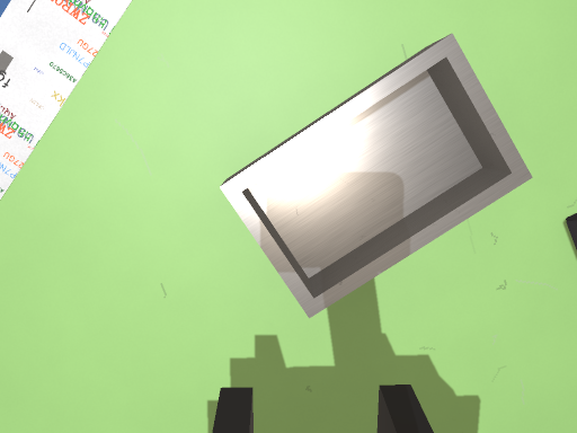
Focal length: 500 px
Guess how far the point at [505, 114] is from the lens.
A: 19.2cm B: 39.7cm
A
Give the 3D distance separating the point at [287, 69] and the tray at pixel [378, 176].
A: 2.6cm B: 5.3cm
B
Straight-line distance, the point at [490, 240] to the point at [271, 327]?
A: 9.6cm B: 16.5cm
A
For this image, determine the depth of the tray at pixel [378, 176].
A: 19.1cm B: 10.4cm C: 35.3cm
A
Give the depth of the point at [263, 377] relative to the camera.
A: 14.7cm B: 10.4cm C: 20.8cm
C
